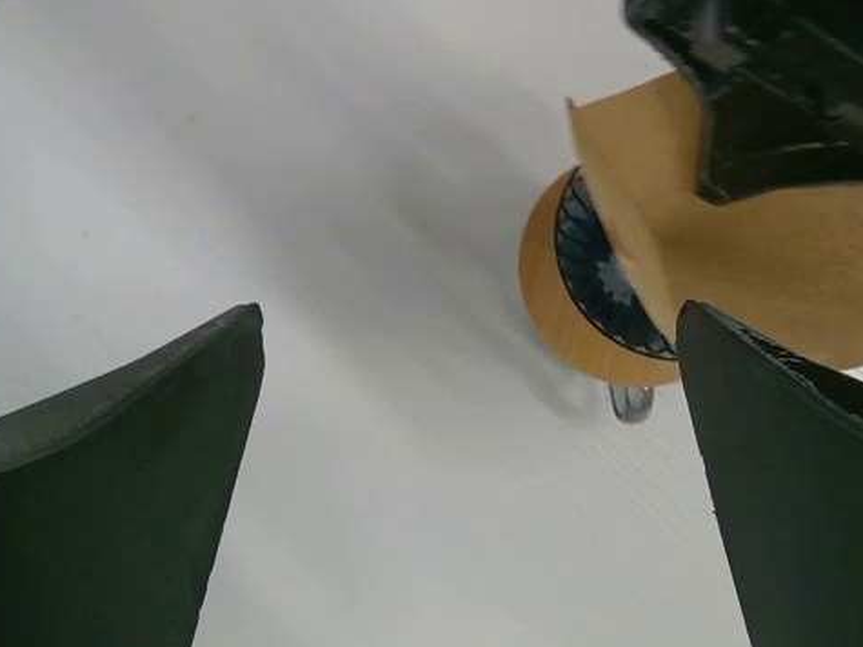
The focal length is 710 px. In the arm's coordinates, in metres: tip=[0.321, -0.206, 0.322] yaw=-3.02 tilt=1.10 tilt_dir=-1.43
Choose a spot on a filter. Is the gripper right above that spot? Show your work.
Filter: pixel (816, 264)
Where the gripper would land: (492, 365)
Gap right in the image ~ 0.115 m
Gap up in the image ~ 0.026 m
Image right, in the arm's axes = (cos(yaw), sin(yaw)) = (cos(-3.02), sin(-3.02)) = (-0.993, -0.121)
Image up, in the arm's axes = (-sin(yaw), cos(yaw)) = (0.121, -0.993)
Move = gap right * image right + gap up * image up = 0.115 * (-0.993, -0.121) + 0.026 * (0.121, -0.993) = (-0.111, -0.040) m
Target = tip + move = (0.321, -0.206) + (-0.111, -0.040) = (0.210, -0.246) m
Distance to move = sqrt((-0.111)**2 + (-0.040)**2) = 0.118 m
Lined up (within 0.02 m)? 0.118 >= 0.02, so no
